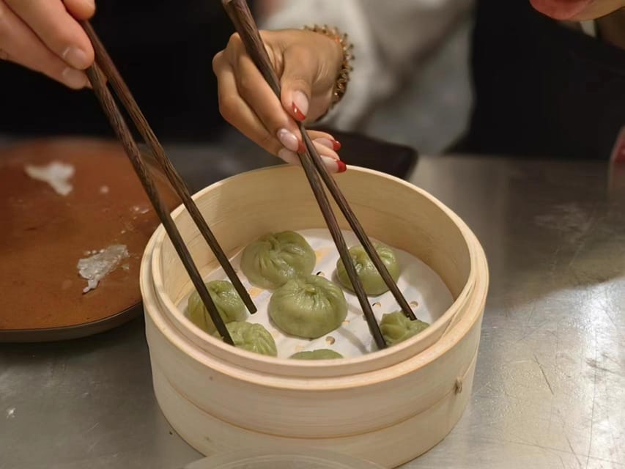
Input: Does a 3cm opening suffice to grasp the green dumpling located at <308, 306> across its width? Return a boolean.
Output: False
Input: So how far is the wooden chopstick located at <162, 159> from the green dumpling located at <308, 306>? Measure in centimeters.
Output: About 11.7cm.
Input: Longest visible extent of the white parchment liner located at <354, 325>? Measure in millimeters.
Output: About 164mm.
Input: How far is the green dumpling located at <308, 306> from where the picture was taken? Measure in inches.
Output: About 22.3in.
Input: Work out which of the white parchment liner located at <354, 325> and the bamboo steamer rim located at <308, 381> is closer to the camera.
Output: The bamboo steamer rim.
